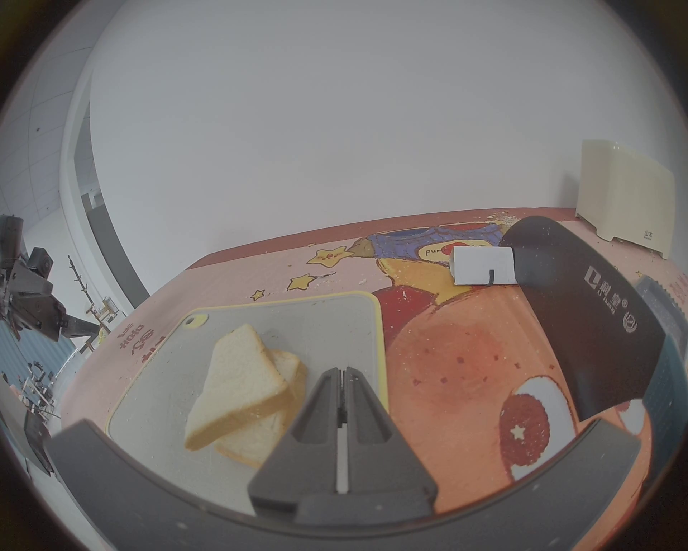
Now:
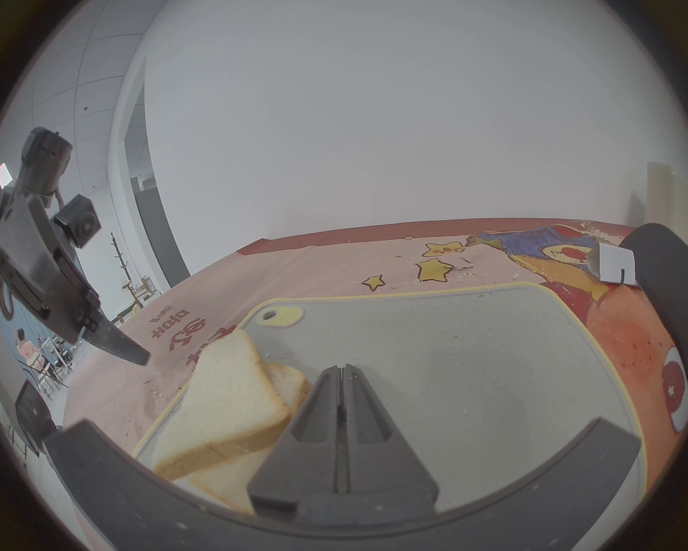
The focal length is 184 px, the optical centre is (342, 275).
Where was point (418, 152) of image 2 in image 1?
[324, 164]
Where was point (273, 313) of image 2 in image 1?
[192, 319]
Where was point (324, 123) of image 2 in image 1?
[244, 145]
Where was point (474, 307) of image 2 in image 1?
[307, 310]
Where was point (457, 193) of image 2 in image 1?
[364, 197]
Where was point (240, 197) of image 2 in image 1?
[185, 215]
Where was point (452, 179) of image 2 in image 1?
[357, 185]
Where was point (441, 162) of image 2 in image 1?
[346, 171]
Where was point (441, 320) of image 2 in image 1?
[278, 320]
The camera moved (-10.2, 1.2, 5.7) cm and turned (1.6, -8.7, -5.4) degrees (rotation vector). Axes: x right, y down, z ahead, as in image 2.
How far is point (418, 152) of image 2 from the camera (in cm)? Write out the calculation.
Match in image 1: (324, 164)
Lens distortion: too large to triangulate
Estimated depth ≈ 28.4 cm
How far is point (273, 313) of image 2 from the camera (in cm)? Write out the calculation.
Match in image 1: (192, 319)
Lens distortion: too large to triangulate
Estimated depth ≈ 15.9 cm
